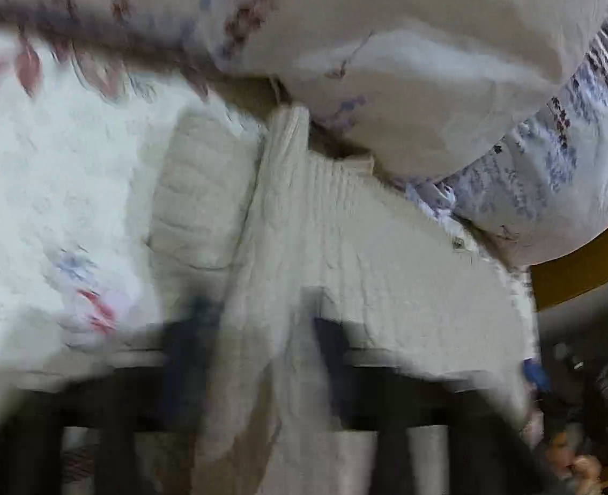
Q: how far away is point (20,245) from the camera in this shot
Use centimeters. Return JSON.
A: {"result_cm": 8}
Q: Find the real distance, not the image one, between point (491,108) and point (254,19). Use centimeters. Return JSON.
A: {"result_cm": 16}
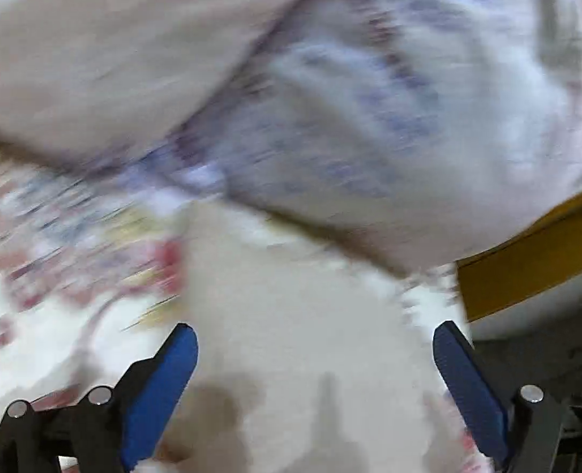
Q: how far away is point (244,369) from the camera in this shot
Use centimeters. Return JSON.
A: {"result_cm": 21}
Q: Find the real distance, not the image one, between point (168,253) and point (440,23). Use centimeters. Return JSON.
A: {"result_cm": 23}
